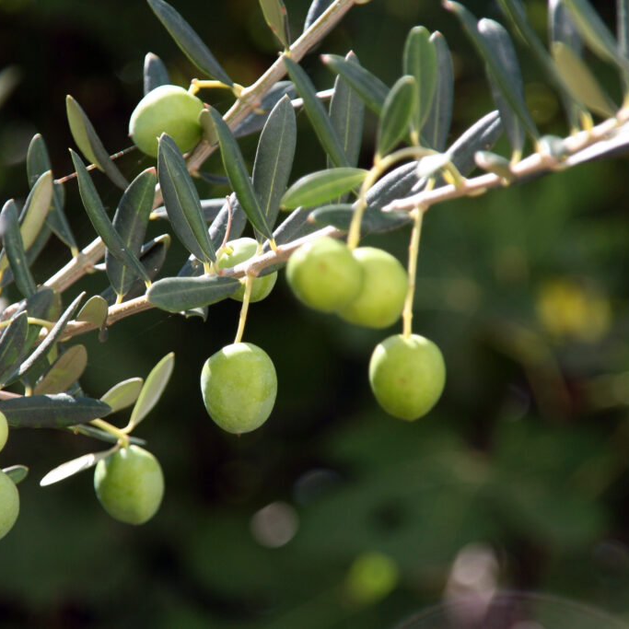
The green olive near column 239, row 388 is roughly 0.8 in across.
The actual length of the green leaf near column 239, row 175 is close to 1.5 in.
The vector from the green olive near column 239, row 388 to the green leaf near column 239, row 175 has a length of 2.3 in.
